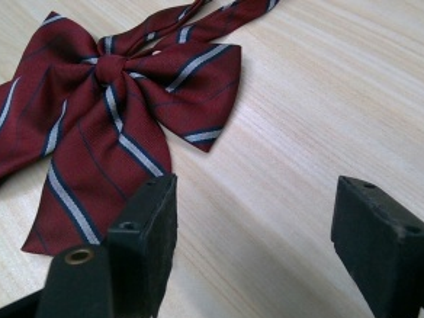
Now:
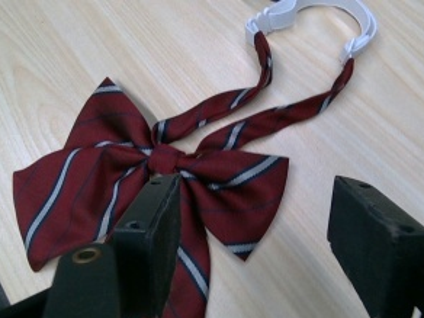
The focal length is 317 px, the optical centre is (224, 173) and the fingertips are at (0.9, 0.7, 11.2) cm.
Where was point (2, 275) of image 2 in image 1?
out of view
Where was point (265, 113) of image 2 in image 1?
[212, 15]
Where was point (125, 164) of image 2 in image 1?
[73, 81]
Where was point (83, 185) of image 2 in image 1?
[28, 102]
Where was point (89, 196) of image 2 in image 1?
[35, 114]
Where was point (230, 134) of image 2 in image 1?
[178, 37]
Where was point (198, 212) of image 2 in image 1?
[151, 109]
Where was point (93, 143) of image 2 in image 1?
[40, 69]
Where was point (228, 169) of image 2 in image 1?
[177, 60]
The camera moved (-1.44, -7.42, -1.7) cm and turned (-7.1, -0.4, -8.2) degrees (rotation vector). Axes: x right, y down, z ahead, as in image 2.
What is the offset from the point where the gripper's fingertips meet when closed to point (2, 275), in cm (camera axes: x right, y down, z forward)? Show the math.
Match in image 1: out of view, so can't triangulate
Depth ≈ 17.2 cm
Right of the camera ≈ -12.2 cm
Down from the camera ≈ 5.6 cm
Offset = (right, down, depth) - fingertips = (-12.2, 5.6, 17.2) - (0.9, 0.7, 11.2) = (-13.1, 4.9, 6.0) cm
Is that point where the fingertips would close? no
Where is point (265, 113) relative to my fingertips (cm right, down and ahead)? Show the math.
Match in image 1: (212, 15)
Lens distortion: small
Corrected for the turn = (212, 15) rotated by (7.1, 0.4, 8.2) degrees = (241, -37)
Shift in y = -37 - 113 = -150 px
Pixels from centre = -37 - 173 = -210 px
Depth = (focal length · move down - pixels from centre · move ahead) / shift = (317 · (-7.42) - (-210) · (-1.7)) / (-150) = (-2352.14 - 357) / (-150) = -2709.14 / (-150) = 18.1 cm
Right of the camera = (x - centre x) · depth / focal length = (265 - 224) · 18.1 / 317 = 2.3 cm
Down from the camera = (y - centre y) · depth / focal length = (113 - 173) · 18.1 / 317 = -3.4 cm
Offset = (right, down, depth) - fingertips = (2.3, -3.4, 18.1) - (0.9, 0.7, 11.2) = (1.4, -4.1, 6.9) cm
Is that point where the fingertips would close? no
